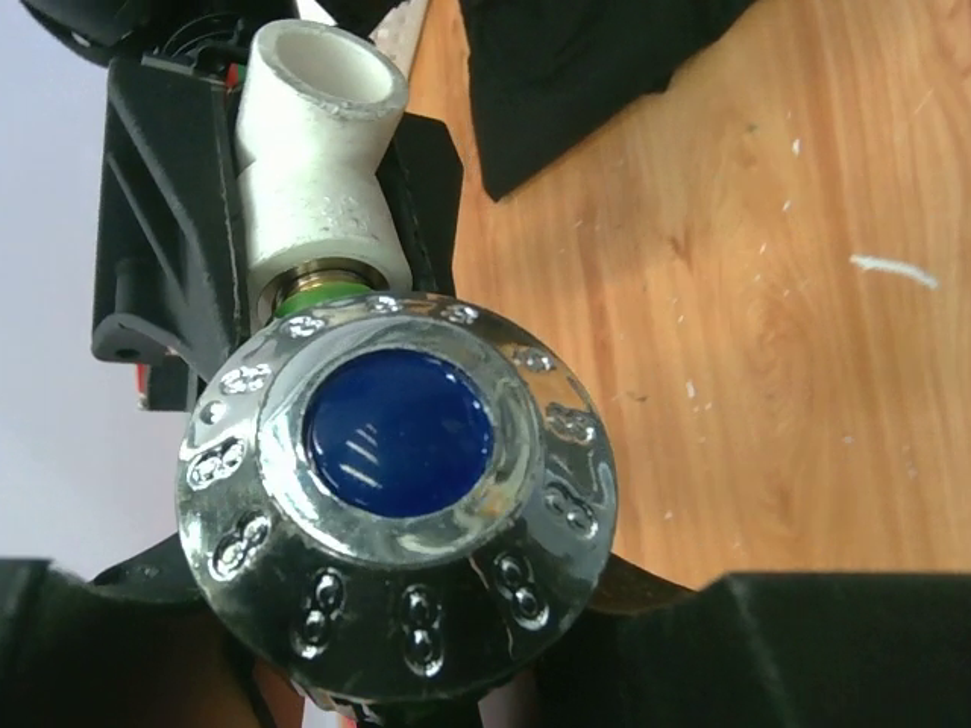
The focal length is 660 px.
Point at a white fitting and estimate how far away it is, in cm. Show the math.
Location: (323, 91)
Endpoints: (239, 162), (380, 160)
Apparent size = √((380 − 239)² + (162 − 160)²) = 141 px
Physical size ≈ 2.9 cm
Depth = focal length × physical size / apparent size = 660 × 2.9 / 141 = 13.6 cm
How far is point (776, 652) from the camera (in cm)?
3.2
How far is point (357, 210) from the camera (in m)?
0.122
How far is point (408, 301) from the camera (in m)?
0.082
